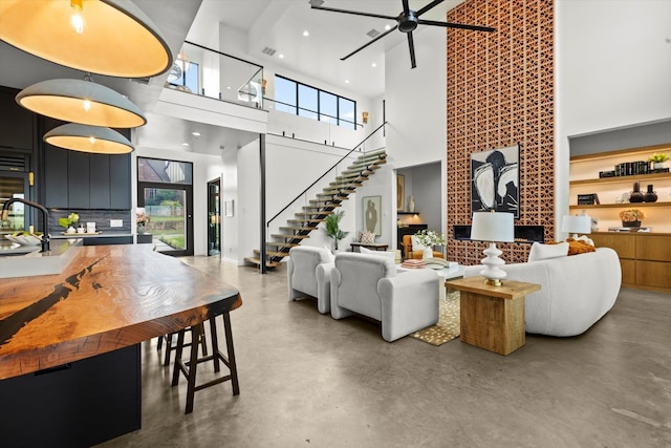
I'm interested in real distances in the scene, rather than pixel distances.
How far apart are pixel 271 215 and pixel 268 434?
708 centimetres

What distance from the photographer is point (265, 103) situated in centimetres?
908

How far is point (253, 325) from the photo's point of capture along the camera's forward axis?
3535 mm

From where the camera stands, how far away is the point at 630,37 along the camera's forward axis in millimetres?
5086

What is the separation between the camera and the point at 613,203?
5.62m

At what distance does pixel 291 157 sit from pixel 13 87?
559 centimetres

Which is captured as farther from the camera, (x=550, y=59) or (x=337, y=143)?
(x=337, y=143)

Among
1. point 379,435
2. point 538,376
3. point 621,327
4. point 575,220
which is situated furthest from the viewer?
point 575,220

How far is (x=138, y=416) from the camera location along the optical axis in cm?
179

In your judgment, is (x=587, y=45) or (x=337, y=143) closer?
(x=587, y=45)

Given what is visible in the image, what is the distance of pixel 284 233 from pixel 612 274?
6827 mm

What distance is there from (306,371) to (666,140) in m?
6.61

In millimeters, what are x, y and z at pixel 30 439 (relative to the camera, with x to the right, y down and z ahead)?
(-1466, 1034, 1500)

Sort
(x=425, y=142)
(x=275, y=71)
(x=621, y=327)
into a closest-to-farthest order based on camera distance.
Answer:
(x=621, y=327)
(x=425, y=142)
(x=275, y=71)

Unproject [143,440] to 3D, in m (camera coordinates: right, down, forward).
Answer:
(-1.05, 1.18, 1.70)

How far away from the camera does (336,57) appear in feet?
30.9

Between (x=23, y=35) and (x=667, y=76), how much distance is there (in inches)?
291

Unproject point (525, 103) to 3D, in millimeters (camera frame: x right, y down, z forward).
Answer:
(3758, -2381, 6156)

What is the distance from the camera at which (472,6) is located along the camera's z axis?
6.96 m

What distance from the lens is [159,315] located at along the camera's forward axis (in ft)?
3.07

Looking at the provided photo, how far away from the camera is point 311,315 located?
3928 mm

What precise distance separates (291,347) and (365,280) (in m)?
0.99
